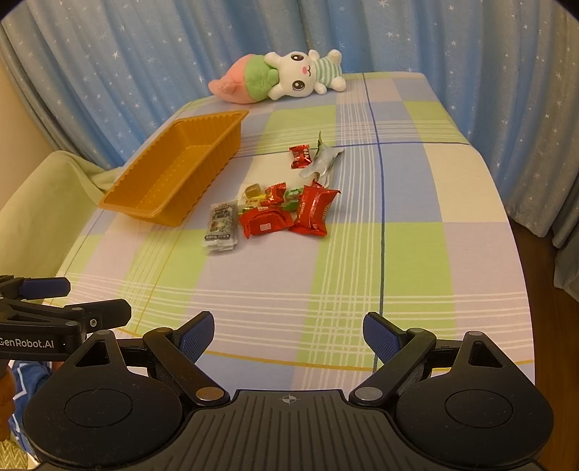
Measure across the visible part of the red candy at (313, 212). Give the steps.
Physical size ≈ 5.9 cm
Opposite edges: (307, 233), (322, 187)
Size in the image = √((322 - 307)² + (233 - 187)²) = 48 px
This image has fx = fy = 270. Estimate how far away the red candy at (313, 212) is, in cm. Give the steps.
Distance = focal length · physical size / size in the image = 270 · 5.9 / 48 = 33.2 cm
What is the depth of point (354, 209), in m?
0.34
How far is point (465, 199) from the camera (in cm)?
29.7
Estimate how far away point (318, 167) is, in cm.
37.4
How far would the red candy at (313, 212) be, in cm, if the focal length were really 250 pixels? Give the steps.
Distance = focal length · physical size / size in the image = 250 · 5.9 / 48 = 30.7 cm
